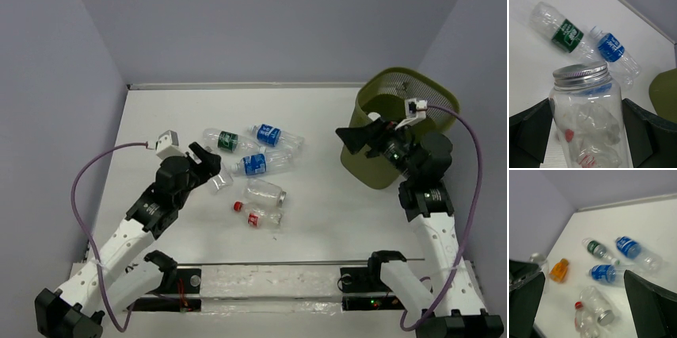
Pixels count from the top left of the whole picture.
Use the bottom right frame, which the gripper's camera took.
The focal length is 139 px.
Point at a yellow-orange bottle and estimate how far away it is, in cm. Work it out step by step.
Pixel: (560, 271)
Edge pixels: (555, 281), (563, 258)
Apparent span = √((563 − 555)² + (281 − 258)²) = 24 px
Physical span ≈ 12.1 cm
Depth = focal length × physical span / apparent span = 139 × 12.1 / 24 = 70.1 cm
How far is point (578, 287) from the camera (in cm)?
59.3
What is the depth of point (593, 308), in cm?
44.2
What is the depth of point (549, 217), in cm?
90.5
